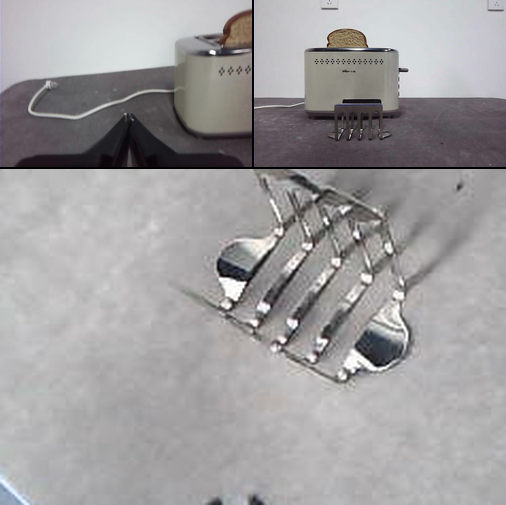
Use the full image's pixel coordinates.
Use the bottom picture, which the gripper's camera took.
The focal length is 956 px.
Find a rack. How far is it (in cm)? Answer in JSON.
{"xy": [319, 267], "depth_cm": 47.3}
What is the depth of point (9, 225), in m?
0.565
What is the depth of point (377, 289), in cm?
45.6
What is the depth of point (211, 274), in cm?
49.7
